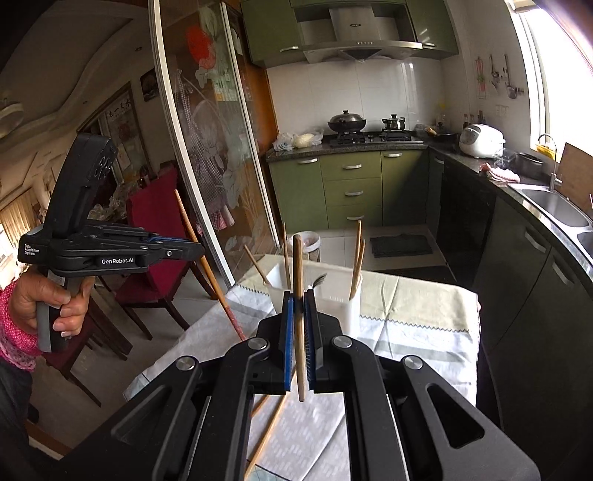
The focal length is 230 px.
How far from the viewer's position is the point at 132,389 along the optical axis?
13.09 inches

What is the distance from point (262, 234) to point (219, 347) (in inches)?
49.69

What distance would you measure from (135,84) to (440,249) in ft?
12.12

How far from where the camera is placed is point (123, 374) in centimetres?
107.2

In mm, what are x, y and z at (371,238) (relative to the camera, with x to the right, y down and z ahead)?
(658, -46, 1880)

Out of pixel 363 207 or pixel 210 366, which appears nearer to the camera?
pixel 210 366

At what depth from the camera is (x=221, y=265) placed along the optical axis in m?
1.05

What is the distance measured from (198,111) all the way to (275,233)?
1.20 metres

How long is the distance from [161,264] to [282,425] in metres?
1.07

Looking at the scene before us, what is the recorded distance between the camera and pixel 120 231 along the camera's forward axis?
17.9 centimetres

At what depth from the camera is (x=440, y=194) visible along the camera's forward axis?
1332mm

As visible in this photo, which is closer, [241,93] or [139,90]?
[241,93]

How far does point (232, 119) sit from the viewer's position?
3.974ft

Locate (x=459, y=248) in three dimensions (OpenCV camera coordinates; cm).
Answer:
(101.5, 2.8, 113.7)

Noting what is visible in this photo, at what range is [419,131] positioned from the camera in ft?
5.54

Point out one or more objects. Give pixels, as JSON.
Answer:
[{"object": "pink sleeve", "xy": [15, 333]}]

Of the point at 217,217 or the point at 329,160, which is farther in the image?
the point at 329,160

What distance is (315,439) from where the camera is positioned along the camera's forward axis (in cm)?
25.0
